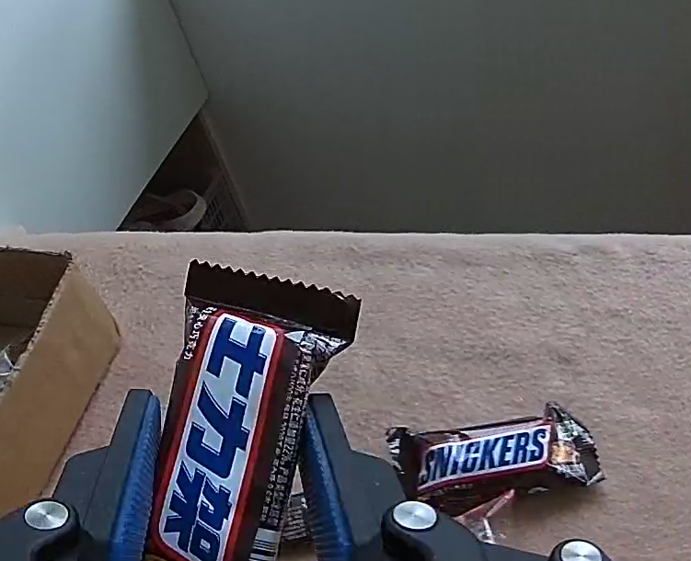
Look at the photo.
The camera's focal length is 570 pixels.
distance from the point at [27, 443] to the point at [454, 417] (inches)? Roughly is fine. Answer in JSON. Answer: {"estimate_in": 8}
Which one's nearer, the point at [454, 154] or the point at [366, 371]? Answer in JSON. Answer: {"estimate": "point at [366, 371]"}
At what distance from the camera does the point at [294, 408] appear (inches)? Roughly is fine. Answer in JSON. Answer: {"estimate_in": 4}
